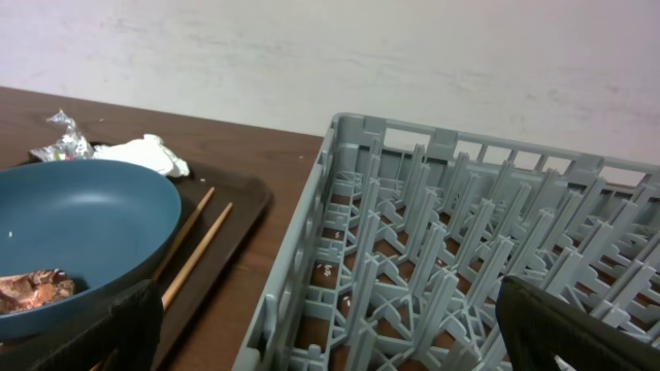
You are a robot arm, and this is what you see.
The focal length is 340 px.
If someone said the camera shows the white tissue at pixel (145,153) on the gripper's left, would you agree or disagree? agree
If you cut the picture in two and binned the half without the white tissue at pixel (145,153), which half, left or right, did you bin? right
